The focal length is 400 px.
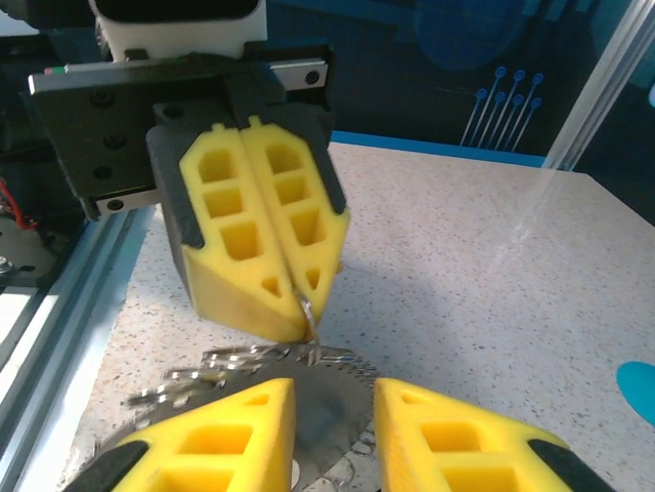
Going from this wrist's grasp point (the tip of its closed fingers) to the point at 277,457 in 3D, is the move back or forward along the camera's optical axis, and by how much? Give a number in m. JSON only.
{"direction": "back", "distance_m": 0.023}

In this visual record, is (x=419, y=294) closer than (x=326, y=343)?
No

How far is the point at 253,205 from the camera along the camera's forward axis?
0.372 feet

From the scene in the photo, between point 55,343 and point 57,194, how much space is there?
0.438 feet

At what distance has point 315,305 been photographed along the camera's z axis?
4.40 inches

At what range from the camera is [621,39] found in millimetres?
642

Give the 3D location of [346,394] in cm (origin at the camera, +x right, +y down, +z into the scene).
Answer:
(0.5, 4.2, 11.8)

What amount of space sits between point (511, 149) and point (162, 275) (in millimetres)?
687

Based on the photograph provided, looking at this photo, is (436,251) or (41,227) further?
(436,251)

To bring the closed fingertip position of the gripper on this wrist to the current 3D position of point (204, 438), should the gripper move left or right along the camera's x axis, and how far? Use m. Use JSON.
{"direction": "left", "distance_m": 0.024}

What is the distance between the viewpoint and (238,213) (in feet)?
0.366

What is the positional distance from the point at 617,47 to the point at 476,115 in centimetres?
23.6

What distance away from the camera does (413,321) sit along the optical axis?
355 millimetres

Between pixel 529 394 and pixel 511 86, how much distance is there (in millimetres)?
565

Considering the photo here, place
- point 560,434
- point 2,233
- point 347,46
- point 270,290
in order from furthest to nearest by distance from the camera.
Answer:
point 347,46 > point 2,233 > point 560,434 > point 270,290

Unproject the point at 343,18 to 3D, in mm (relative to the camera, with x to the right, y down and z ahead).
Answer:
(21, -340, 587)

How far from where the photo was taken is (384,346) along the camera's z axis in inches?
12.80

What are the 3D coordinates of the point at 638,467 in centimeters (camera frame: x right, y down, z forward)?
(21.9, 15.4, 28.1)

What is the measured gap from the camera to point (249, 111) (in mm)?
123

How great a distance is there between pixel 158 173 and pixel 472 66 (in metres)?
0.674

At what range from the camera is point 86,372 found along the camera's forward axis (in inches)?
10.42

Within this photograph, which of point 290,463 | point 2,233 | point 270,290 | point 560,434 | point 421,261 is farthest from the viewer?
point 421,261

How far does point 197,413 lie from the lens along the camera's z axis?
73 mm

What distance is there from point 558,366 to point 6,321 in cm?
43.3

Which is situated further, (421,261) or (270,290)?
(421,261)

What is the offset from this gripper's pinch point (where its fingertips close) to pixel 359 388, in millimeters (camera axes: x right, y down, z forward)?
(8, 6, 26)

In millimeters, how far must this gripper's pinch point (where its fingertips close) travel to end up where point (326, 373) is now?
19
